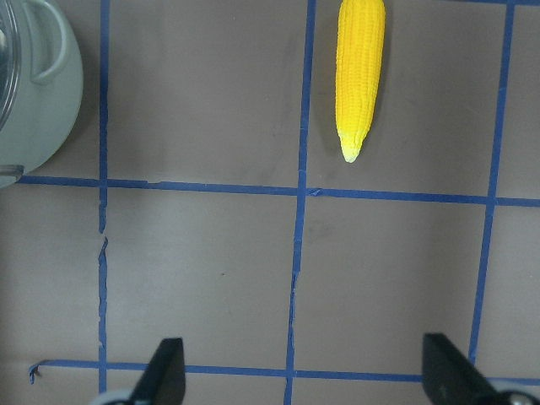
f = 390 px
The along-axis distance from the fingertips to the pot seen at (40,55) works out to 8.0 inches.
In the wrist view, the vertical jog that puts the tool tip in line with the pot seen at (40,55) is 6.7 inches up.
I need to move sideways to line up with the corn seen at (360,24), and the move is 3.2 inches right.
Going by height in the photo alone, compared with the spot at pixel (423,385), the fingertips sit higher.
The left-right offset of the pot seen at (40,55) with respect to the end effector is 8.7 inches left.
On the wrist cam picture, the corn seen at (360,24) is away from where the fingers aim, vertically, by 8.7 inches up.
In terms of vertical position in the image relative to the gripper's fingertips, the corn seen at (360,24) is further up.
